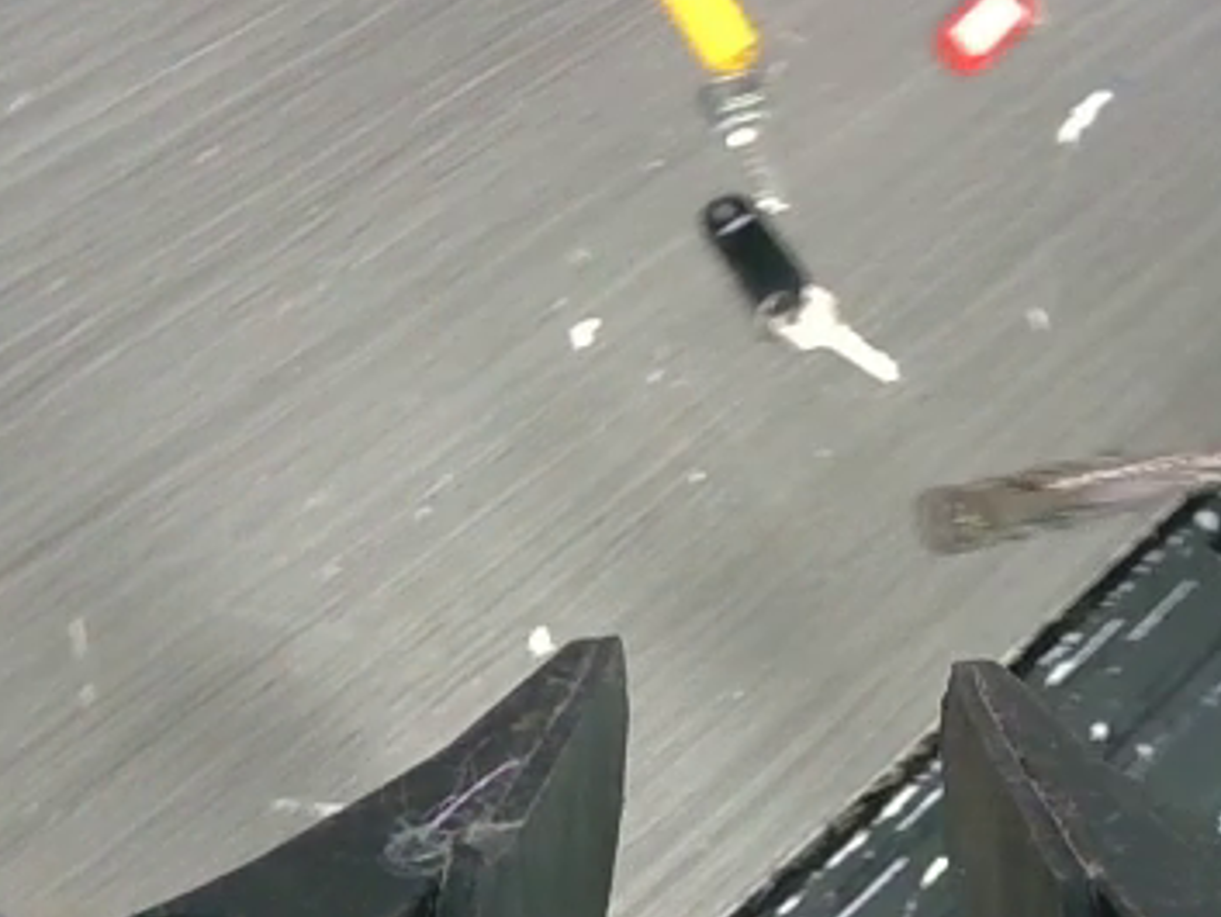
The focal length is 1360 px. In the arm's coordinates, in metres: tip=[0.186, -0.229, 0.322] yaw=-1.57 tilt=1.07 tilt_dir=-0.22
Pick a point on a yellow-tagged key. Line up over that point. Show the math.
Yellow-tagged key: pixel (703, 8)
Where the gripper would land: (431, 694)
Offset right in the picture ≈ 0.083 m
Offset up in the picture ≈ 0.250 m
Picture right, in the arm's axes = (cos(yaw), sin(yaw)) = (cos(-1.57), sin(-1.57)) = (0.001, -1.000)
Picture up, in the arm's axes = (-sin(yaw), cos(yaw)) = (1.000, 0.001)
Move = offset right · picture right + offset up · picture up = 0.083 · (0.001, -1.000) + 0.250 · (1.000, 0.001) = (0.250, -0.083) m
Goal = tip + move = (0.186, -0.229) + (0.250, -0.083) = (0.436, -0.312) m
Length of the move = √(0.250² + (-0.083)²) = 0.263 m
Lined up already (within 0.02 m)? 0.263 ≥ 0.02, so no
